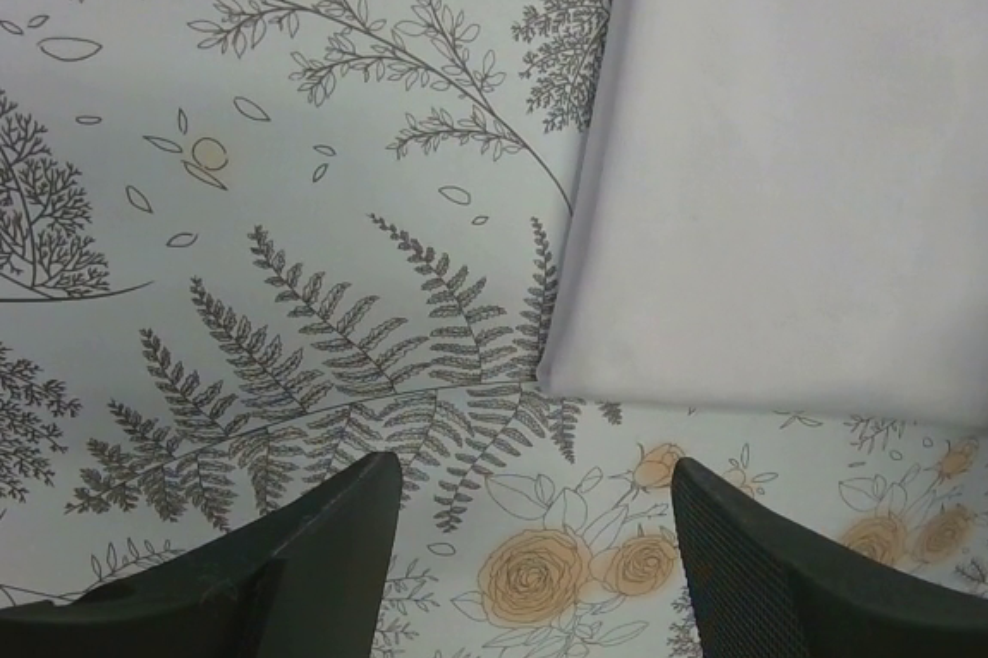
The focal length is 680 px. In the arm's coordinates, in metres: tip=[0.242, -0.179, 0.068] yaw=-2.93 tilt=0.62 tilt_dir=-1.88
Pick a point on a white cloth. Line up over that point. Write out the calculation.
White cloth: pixel (837, 205)
Spot straight below the gripper: (470, 391)
Error right in the picture ≈ 0.119 m
Error up in the picture ≈ 0.051 m
Picture right, in the arm's axes = (cos(yaw), sin(yaw)) = (cos(-2.93), sin(-2.93)) = (-0.978, -0.210)
Picture up, in the arm's axes = (-sin(yaw), cos(yaw)) = (0.210, -0.978)
Move = error right · picture right + error up · picture up = 0.119 · (-0.978, -0.210) + 0.051 · (0.210, -0.978) = (-0.106, -0.075) m
New position = tip + move = (0.242, -0.179) + (-0.106, -0.075) = (0.136, -0.254) m
Distance to move = √((-0.106)² + (-0.075)²) = 0.130 m
Lined up to begin with (within 0.02 m)? 0.130 ≥ 0.02, so no
